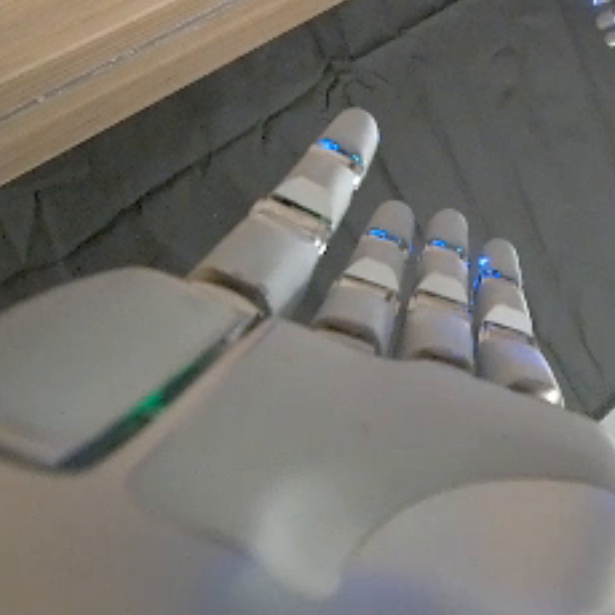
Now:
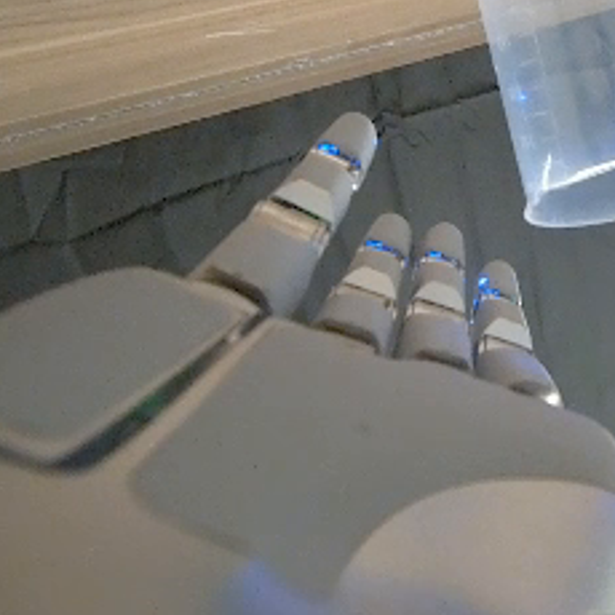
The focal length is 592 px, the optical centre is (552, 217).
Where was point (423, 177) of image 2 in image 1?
[390, 120]
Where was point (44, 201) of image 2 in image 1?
[24, 226]
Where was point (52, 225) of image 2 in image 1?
[39, 248]
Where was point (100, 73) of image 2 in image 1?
[28, 8]
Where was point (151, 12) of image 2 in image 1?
out of view
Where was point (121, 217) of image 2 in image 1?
[104, 224]
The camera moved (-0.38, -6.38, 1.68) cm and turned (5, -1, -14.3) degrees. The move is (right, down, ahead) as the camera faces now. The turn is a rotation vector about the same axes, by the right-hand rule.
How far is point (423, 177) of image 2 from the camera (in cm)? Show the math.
Same point in image 1: (390, 120)
Lens distortion: small, but non-square pixels can throw off triangulation
Depth by eye ≈ 91.1 cm
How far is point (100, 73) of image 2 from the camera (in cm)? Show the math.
Same point in image 1: (28, 8)
Lens distortion: small, but non-square pixels can throw off triangulation
Depth by eye ≈ 28.6 cm
